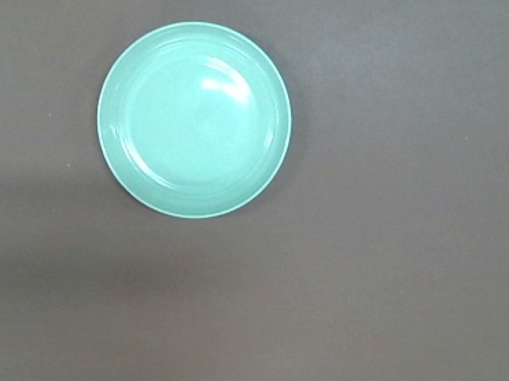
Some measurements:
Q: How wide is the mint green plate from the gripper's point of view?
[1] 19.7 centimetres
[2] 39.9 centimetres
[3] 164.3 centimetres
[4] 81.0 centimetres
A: 1
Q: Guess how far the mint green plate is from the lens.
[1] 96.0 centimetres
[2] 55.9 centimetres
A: 2
